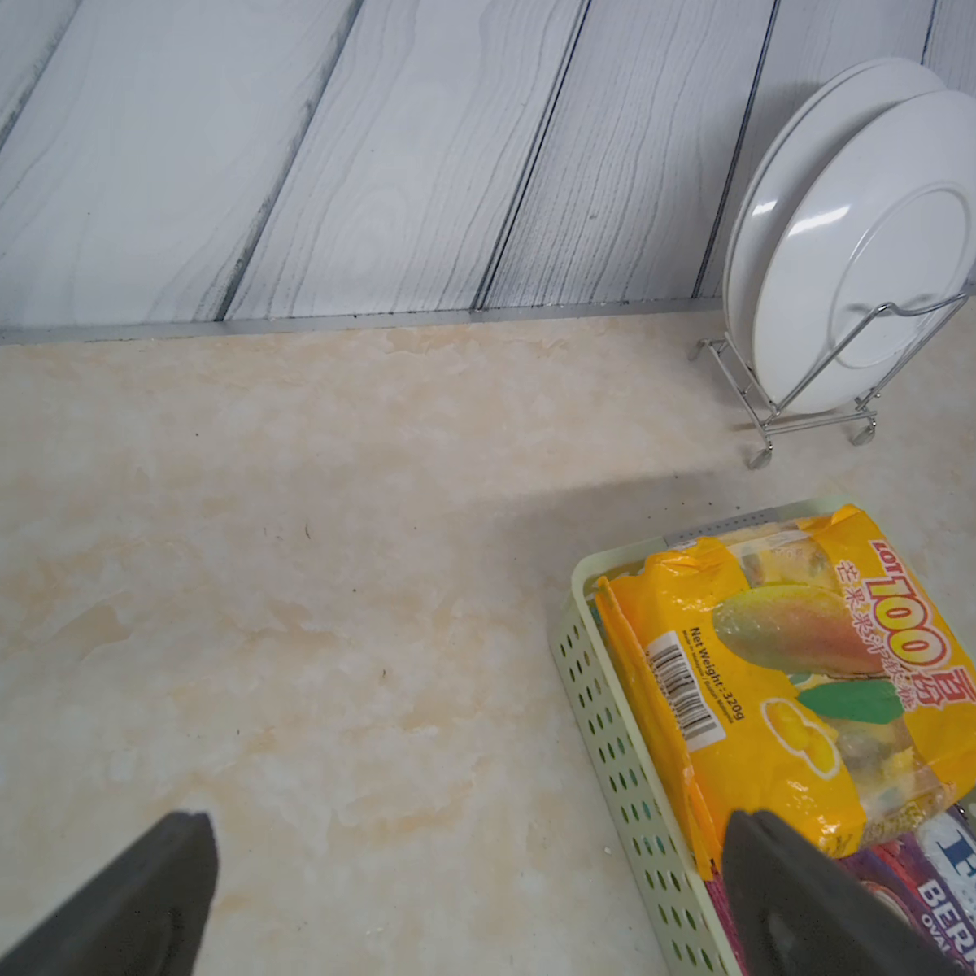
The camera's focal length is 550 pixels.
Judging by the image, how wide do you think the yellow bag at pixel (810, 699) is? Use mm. 158 mm
